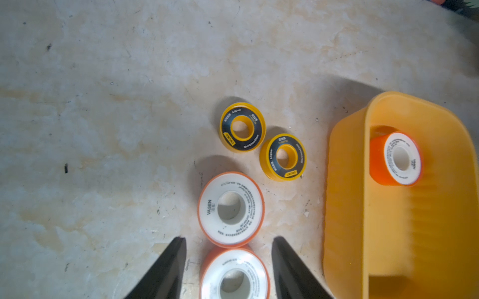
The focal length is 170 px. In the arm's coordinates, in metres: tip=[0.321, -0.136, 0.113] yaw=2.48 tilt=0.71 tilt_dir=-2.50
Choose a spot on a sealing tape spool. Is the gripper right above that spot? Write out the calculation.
Sealing tape spool: at (232, 201)
Spot straight below the gripper: (215, 218)
Gap right in the image ≈ 0.022 m
Gap up in the image ≈ 0.014 m
Image right, in the arm's axes = (cos(yaw), sin(yaw)) = (cos(2.48), sin(2.48)) = (-0.789, 0.614)
Image up, in the arm's axes = (-sin(yaw), cos(yaw)) = (-0.614, -0.789)
Move = gap right × image right + gap up × image up = 0.022 × (-0.789, 0.614) + 0.014 × (-0.614, -0.789) = (-0.026, 0.002) m
Goal = tip + move = (0.321, -0.136) + (-0.026, 0.002) = (0.295, -0.134) m
Length of the move = √((-0.026)² + 0.002²) = 0.026 m
Lined up (within 0.02 m)? 0.026 ≥ 0.02, so no
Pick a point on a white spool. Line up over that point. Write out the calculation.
White spool: at (217, 283)
Spot straight below the gripper: (215, 218)
Gap right in the image ≈ 0.002 m
Gap up in the image ≈ -0.057 m
Image right, in the arm's axes = (cos(yaw), sin(yaw)) = (cos(2.48), sin(2.48)) = (-0.789, 0.614)
Image up, in the arm's axes = (-sin(yaw), cos(yaw)) = (-0.614, -0.789)
Move = gap right × image right + gap up × image up = 0.002 × (-0.789, 0.614) + (-0.057) × (-0.614, -0.789) = (0.033, 0.046) m
Goal = tip + move = (0.321, -0.136) + (0.033, 0.046) = (0.354, -0.090) m
Length of the move = √(0.033² + 0.046²) = 0.057 m
Lined up before the move (within 0.02 m)? 0.057 ≥ 0.02, so no
